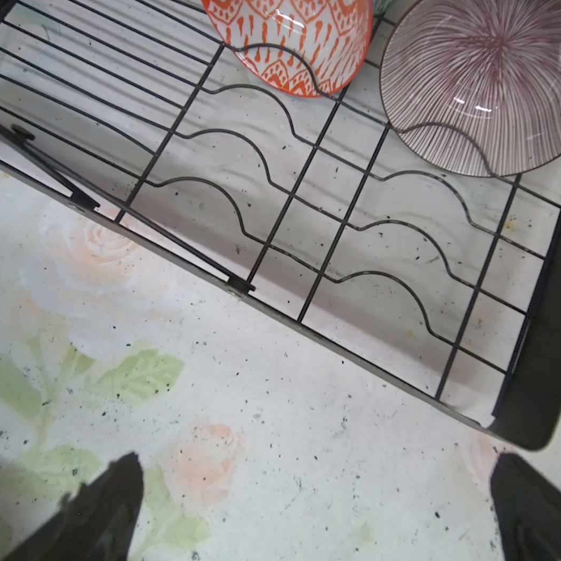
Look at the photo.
Which way must the camera pan, left or right, for the dish rack at (43, 44) to leave the frame without ever passing the middle?
right
Would the dish rack at (43, 44) be cut away before the middle if you cropped the photo bit by bit from its left side?
yes
